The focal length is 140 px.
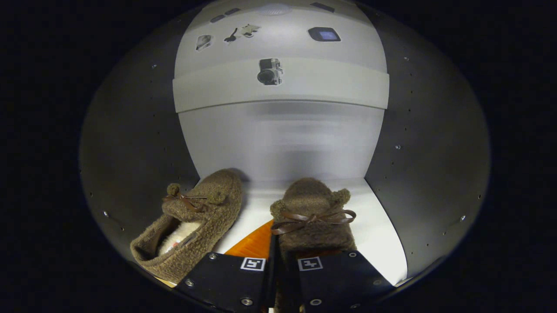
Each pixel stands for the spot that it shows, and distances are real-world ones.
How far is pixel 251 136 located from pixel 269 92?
78 millimetres

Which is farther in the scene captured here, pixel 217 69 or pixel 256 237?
pixel 217 69

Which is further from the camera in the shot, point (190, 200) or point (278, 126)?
point (278, 126)

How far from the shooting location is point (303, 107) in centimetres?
17.6

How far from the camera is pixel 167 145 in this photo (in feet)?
0.54

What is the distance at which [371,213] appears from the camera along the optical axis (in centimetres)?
16.8

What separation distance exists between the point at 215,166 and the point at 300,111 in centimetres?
17.8

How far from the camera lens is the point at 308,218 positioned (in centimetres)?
10.6

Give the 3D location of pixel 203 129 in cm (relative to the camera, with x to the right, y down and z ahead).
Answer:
(-12.5, -5.9, 19.6)

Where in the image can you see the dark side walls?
[130,143]

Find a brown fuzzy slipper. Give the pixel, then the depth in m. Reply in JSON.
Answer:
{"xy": [193, 222], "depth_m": 0.108}

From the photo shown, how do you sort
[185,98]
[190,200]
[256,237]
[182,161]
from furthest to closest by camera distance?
[182,161] > [185,98] > [190,200] > [256,237]

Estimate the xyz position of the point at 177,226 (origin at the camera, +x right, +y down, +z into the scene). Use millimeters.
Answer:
(-107, 75, 101)

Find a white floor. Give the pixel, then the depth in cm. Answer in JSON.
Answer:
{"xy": [374, 234], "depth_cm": 13.5}

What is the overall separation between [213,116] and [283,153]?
0.412 ft

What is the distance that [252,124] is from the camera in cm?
19.2

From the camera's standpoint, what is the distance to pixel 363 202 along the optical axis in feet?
0.62

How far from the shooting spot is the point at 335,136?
7.77 inches

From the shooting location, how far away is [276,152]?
0.22 metres

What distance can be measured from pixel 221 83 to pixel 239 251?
0.724 ft

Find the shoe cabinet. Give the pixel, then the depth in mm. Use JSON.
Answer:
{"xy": [283, 143], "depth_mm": 208}
